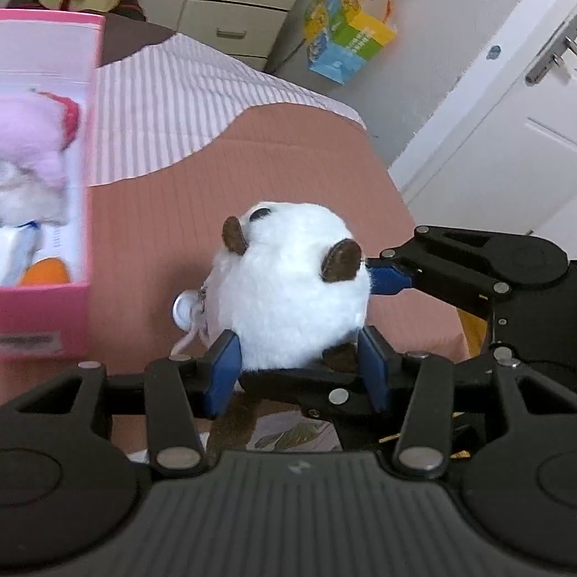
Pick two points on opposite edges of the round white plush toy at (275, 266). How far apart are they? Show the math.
Real size ~ 6.9 cm
Edges: (269, 369), (279, 202)
Size in pixels = sqrt((279 - 269)**2 + (369 - 202)**2) = 167 px
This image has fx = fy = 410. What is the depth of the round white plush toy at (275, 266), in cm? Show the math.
Distance from the camera = focal length * real size / size in pixels = 410 * 6.9 / 167 = 16.9 cm
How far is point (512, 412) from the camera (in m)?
0.069
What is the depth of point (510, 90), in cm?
77.7
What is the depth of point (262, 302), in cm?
15.5
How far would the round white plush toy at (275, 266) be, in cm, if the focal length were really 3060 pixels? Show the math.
Distance from the camera = focal length * real size / size in pixels = 3060 * 6.9 / 167 = 126.4 cm
